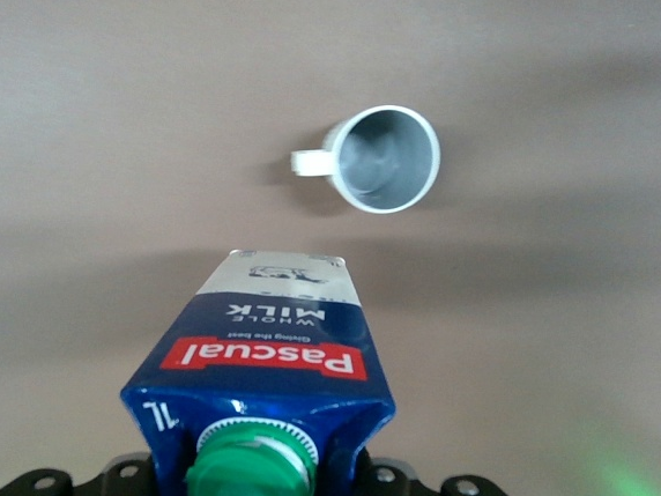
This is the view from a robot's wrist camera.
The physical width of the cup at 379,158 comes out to 0.09 metres.
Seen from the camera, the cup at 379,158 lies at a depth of 0.44 metres.
